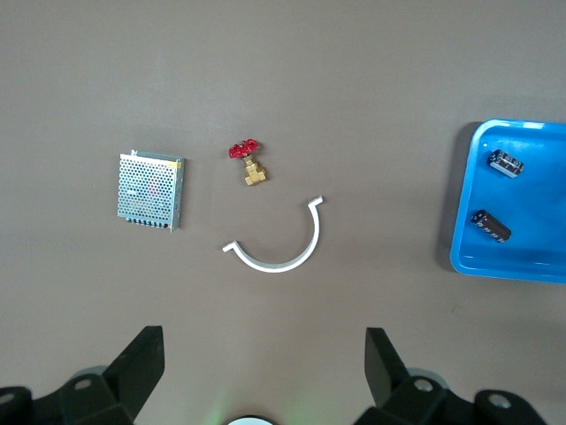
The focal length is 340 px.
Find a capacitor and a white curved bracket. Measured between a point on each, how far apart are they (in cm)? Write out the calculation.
Capacitor: at (482, 219), depth: about 57.7 cm
White curved bracket: at (256, 265), depth: about 62.3 cm
Difference in the image plane: about 39.4 cm
Depth difference = 62.3 - 57.7 = 4.6 cm
Distance = sqrt(difference in the image plane^2 + depth difference^2) = sqrt(39.4^2 + 4.6^2) = 39.7 cm
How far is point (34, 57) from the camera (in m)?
0.589
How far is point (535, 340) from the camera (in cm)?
64.5
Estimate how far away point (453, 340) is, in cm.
65.4
